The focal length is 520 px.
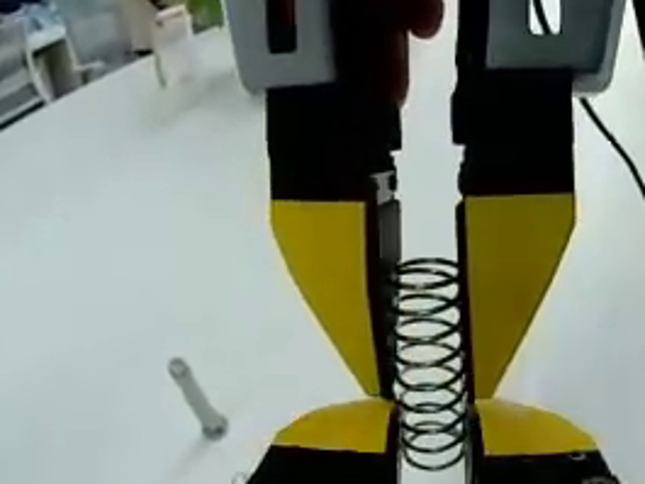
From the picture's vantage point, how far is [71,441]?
0.296 meters

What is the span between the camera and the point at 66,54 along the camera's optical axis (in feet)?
8.659

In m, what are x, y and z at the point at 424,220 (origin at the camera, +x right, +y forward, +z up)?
(0.085, 0.424, 0.018)

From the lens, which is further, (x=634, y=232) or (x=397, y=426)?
(x=634, y=232)

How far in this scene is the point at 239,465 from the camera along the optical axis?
0.268m

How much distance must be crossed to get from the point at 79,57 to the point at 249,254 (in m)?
2.120

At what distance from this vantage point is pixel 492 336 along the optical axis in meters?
0.096

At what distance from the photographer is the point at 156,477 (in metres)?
0.267

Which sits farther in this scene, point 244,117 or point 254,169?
point 244,117

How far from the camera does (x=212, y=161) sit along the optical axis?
0.606 m

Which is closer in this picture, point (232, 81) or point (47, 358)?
point (47, 358)

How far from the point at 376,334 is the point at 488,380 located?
25mm

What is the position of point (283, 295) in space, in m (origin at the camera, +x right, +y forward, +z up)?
(-0.030, 0.383, -0.040)

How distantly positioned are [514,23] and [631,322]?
274 mm

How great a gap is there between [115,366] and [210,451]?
113 millimetres

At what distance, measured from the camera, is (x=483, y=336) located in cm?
9.7

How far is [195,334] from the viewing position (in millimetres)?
365

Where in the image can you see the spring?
(434, 363)
